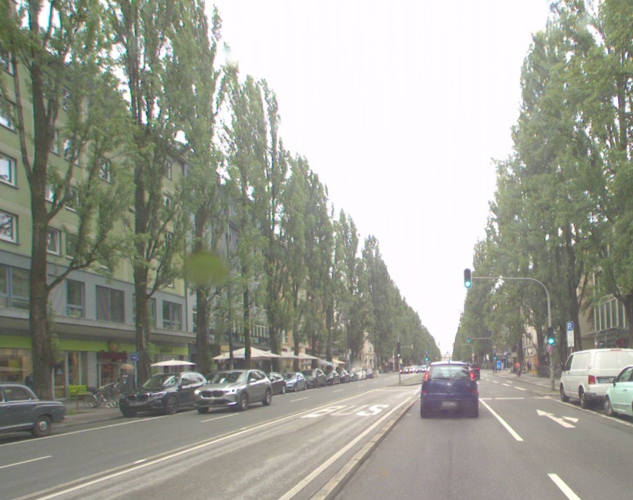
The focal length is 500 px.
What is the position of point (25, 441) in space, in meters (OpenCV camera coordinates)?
(-7.18, 4.94, 14.29)

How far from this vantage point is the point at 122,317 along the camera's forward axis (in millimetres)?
38147

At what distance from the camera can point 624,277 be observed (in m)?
21.3

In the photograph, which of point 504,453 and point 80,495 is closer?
point 80,495

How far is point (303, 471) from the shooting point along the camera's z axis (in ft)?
21.6

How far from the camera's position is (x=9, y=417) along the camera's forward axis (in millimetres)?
14253

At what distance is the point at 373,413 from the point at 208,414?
7.91m

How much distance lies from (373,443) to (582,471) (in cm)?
385

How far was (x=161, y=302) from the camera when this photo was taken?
42.6 m

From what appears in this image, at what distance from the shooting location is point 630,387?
1055 centimetres

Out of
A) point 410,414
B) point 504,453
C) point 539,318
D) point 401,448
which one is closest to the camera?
point 504,453

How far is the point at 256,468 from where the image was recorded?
23.1ft

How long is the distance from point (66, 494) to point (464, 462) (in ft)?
16.7

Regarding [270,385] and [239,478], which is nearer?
[239,478]

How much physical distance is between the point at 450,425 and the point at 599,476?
626 cm

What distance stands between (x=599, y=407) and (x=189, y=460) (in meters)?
12.7

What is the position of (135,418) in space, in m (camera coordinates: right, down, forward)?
(-6.63, 6.36, 20.38)

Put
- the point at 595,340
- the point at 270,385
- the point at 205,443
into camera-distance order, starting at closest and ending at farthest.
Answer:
the point at 205,443 → the point at 270,385 → the point at 595,340

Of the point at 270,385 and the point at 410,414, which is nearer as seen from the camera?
the point at 410,414

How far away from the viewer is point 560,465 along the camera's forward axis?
6367 mm

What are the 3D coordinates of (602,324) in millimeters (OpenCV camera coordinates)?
(30463, 7194, 48352)

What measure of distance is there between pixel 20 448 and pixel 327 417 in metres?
6.96

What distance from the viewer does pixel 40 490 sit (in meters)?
6.69
